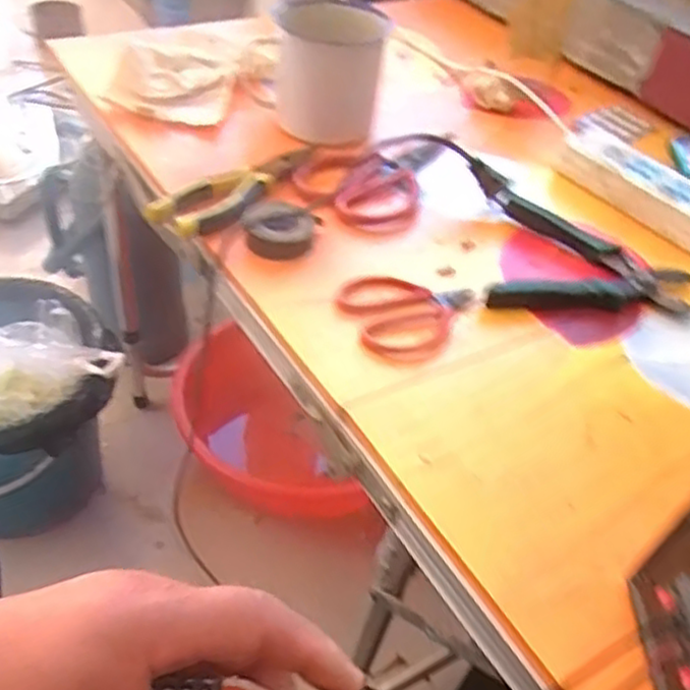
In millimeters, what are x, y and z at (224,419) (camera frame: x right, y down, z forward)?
(-193, 120, 1162)

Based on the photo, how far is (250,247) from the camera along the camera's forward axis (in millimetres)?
572

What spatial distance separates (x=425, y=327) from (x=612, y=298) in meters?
0.15

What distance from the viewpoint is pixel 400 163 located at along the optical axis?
0.69m

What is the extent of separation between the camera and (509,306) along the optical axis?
552 mm

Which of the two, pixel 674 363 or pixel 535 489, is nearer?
pixel 535 489

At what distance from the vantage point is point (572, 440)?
462mm

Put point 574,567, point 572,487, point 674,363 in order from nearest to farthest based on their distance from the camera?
point 574,567 < point 572,487 < point 674,363

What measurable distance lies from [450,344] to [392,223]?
148 millimetres

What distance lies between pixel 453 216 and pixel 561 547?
325 mm

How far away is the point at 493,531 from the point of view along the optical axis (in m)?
0.41

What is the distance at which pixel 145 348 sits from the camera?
124.9cm

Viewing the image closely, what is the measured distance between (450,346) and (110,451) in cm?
78.1

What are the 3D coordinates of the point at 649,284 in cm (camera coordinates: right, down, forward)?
(23.4, -4.5, 57.7)

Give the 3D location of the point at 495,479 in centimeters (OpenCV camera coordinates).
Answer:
(9.0, 8.1, 43.4)

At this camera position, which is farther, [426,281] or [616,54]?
[616,54]

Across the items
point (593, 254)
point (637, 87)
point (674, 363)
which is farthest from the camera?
point (637, 87)

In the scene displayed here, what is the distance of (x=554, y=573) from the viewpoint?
390mm

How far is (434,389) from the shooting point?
1.579 ft

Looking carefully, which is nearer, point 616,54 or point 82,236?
point 616,54

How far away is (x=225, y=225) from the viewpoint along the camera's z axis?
0.58m

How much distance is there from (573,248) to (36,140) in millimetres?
1397

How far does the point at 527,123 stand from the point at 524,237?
8.03 inches
